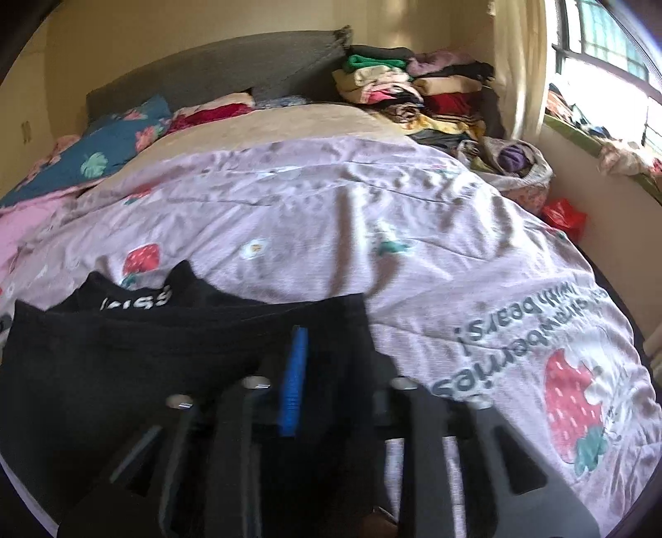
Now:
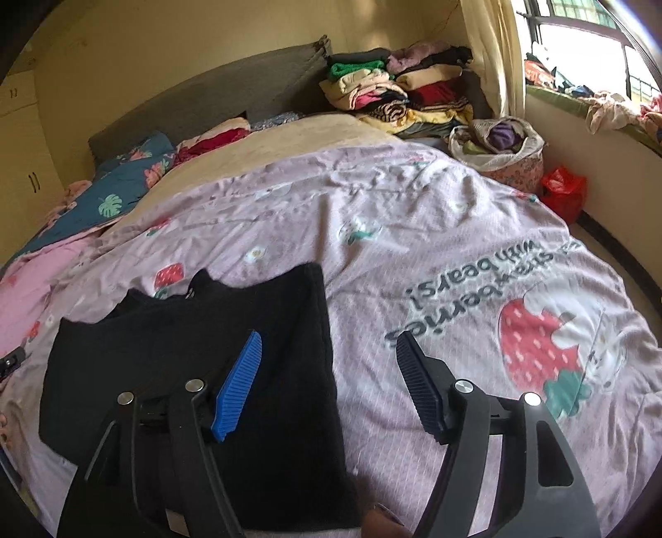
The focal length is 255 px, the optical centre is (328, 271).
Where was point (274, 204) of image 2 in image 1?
[280, 188]
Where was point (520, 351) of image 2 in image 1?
[560, 408]
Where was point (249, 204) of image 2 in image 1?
[249, 184]
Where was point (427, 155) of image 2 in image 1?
[450, 165]
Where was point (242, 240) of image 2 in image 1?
[238, 227]
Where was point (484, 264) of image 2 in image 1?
[528, 305]
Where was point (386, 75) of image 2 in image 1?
[404, 75]
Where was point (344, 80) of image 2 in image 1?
[361, 72]
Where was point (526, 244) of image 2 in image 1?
[562, 287]
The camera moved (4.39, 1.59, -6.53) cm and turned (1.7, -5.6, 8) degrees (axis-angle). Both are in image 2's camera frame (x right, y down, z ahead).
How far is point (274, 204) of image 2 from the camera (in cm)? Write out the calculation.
Same point in image 1: (280, 188)
Lens distortion: small
Corrected for the turn = (280, 188) rotated by (-1.7, 5.6, -8) degrees = (295, 203)
Parallax in x = 295 − 274 = 21 px
Pixels from centre = 295 − 328 = -33 px
Depth = (focal length × move right − pixels from centre × move ahead) ÷ parallax = (255 × 4.39 − (-33) × (-6.53)) ÷ 21 = (1119.45 − 215.49) ÷ 21 = 903.96 ÷ 21 = 43.0 cm
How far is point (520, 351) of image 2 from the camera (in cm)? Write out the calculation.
Same point in image 1: (560, 408)
Lens distortion: too large to triangulate
Depth ≈ 15.0 cm
